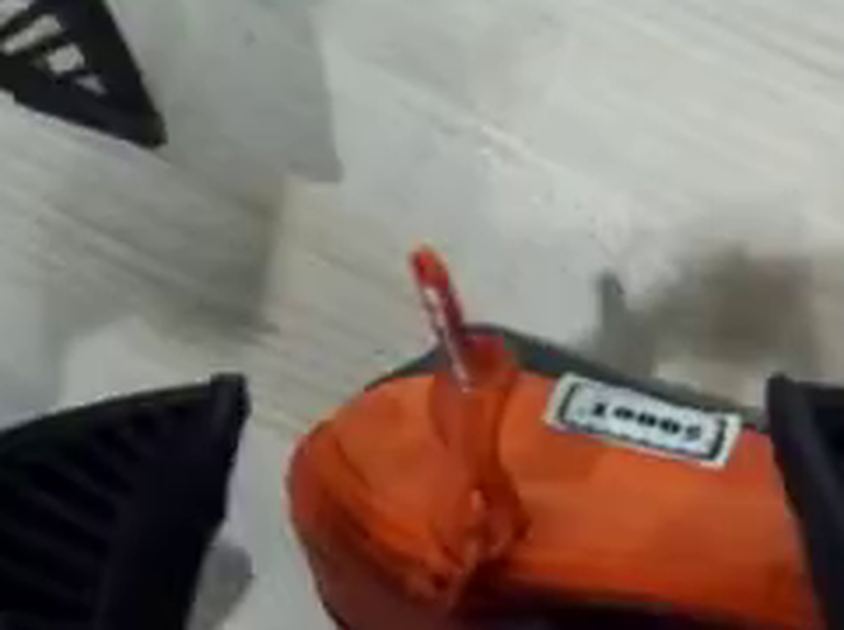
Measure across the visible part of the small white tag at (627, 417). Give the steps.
Physical span ~ 3.6 cm
Endpoints: (550, 398), (730, 443)
Span in the image = sqrt((730 - 550)**2 + (443 - 398)**2) = 186 px
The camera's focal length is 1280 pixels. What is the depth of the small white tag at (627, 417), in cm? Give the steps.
Depth = focal length * physical span / span in the image = 1280 * 3.6 / 186 = 24.8 cm
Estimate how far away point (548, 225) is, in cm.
30.3
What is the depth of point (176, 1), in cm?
32.3
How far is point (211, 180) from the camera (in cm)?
32.0
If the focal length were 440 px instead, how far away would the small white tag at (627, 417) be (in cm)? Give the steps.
Depth = focal length * physical span / span in the image = 440 * 3.6 / 186 = 8.5 cm
